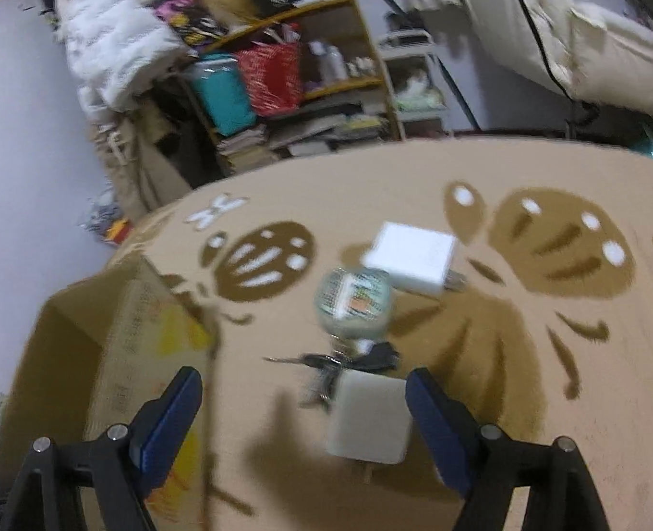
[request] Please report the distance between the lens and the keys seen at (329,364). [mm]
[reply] ~182 millimetres
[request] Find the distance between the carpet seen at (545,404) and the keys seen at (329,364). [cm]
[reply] ~14.9 centimetres
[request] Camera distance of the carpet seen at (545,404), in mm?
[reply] ~134 millimetres
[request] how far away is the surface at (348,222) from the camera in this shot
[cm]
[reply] ~31.1 centimetres
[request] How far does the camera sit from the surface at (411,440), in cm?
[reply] ~15.3 centimetres
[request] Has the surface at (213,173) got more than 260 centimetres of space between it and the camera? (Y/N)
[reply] N
